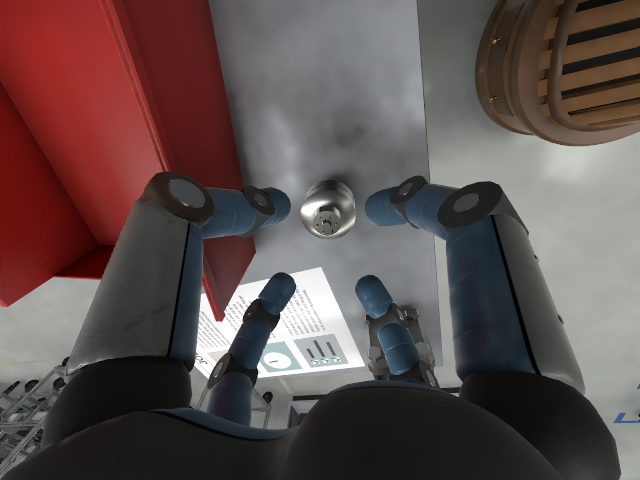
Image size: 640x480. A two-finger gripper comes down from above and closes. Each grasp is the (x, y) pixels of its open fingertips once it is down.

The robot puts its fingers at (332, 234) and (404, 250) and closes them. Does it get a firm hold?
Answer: No

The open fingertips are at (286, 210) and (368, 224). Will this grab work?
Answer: Yes

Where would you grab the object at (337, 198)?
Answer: [[292, 205], [366, 214]]

